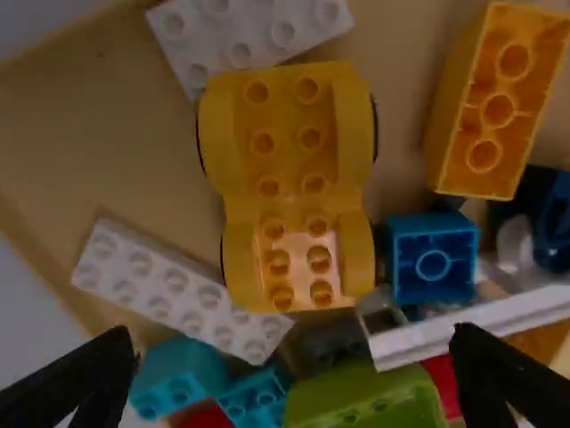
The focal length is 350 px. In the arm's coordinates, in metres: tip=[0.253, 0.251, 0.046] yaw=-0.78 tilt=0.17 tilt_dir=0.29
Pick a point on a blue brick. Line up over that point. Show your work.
Blue brick: at (434, 260)
Spot straight below the gripper: (285, 274)
Error right in the image ≈ 0.059 m
Error up in the image ≈ 0.003 m
Image right, in the arm's axes = (cos(yaw), sin(yaw)) = (cos(-0.78), sin(-0.78)) = (0.711, -0.703)
Image up, in the arm's axes = (-sin(yaw), cos(yaw)) = (0.703, 0.711)
Move = error right × image right + error up × image up = 0.059 × (0.711, -0.703) + 0.003 × (0.703, 0.711) = (0.044, -0.039) m
Goal = tip + move = (0.253, 0.251) + (0.044, -0.039) = (0.297, 0.212) m
Length of the move = √(0.044² + (-0.039)²) = 0.059 m
Lined up before the move (within 0.02 m)? 0.059 ≥ 0.02, so no
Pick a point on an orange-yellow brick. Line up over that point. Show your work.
Orange-yellow brick: at (499, 102)
Spot straight below the gripper: (285, 274)
Error right in the image ≈ 0.079 m
Error up in the image ≈ 0.064 m
Image right, in the arm's axes = (cos(yaw), sin(yaw)) = (cos(-0.78), sin(-0.78)) = (0.711, -0.703)
Image up, in the arm's axes = (-sin(yaw), cos(yaw)) = (0.703, 0.711)
Move = error right × image right + error up × image up = 0.079 × (0.711, -0.703) + 0.064 × (0.703, 0.711) = (0.101, -0.010) m
Goal = tip + move = (0.253, 0.251) + (0.101, -0.010) = (0.354, 0.241) m
Length of the move = √(0.101² + (-0.010)²) = 0.101 m
Lined up before the move (within 0.02 m)? 0.101 ≥ 0.02, so no
